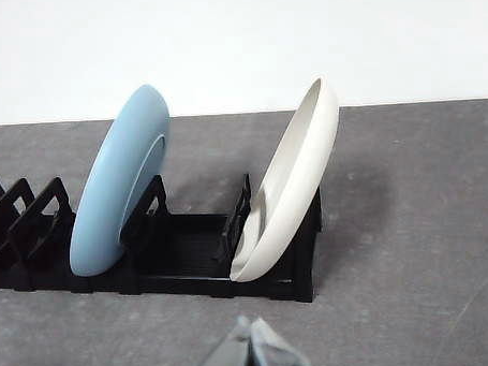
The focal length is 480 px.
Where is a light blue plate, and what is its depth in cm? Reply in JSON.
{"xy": [129, 159], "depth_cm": 40.1}
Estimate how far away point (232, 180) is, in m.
0.65
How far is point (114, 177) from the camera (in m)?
0.39
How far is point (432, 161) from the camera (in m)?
0.61
